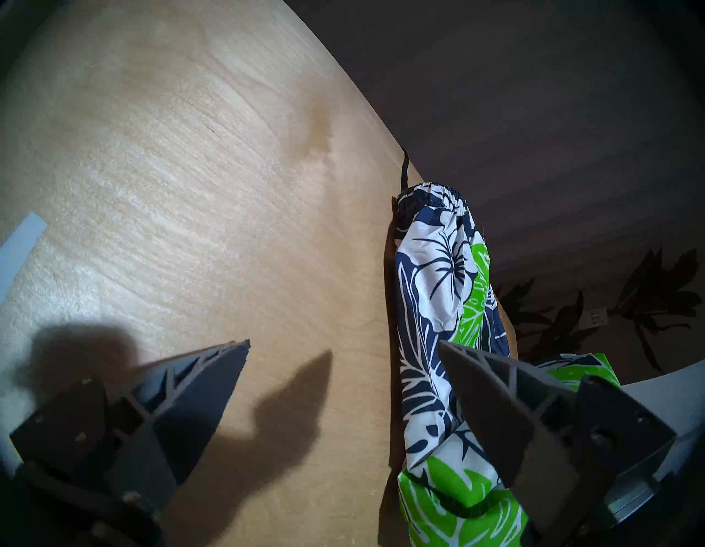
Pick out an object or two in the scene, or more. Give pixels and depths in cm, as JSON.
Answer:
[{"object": "black drawstring", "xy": [404, 169], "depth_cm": 36.7}, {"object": "elastic waistband", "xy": [429, 197], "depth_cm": 25.9}]

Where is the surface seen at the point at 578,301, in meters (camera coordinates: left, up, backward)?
(-0.987, -0.125, -1.024)

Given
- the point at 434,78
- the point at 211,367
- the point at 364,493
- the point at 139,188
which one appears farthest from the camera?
the point at 434,78

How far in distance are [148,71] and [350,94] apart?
23.5cm

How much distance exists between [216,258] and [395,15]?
0.85 meters

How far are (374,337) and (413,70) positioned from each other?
0.84 metres

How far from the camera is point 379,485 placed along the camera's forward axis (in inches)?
7.27

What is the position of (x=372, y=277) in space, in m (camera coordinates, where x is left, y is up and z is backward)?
(-0.021, -0.005, -0.243)

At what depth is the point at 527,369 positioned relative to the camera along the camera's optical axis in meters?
0.07

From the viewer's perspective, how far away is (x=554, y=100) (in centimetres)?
66.5

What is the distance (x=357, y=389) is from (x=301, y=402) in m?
0.05

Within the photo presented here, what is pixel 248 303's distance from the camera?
14.6cm

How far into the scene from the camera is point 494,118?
768 mm

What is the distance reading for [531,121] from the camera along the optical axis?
2.414ft

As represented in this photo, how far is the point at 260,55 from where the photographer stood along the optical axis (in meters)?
0.20

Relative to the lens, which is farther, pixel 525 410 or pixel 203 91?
pixel 203 91

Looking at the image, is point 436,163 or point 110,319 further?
point 436,163

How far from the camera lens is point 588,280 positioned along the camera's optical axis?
1.01 m
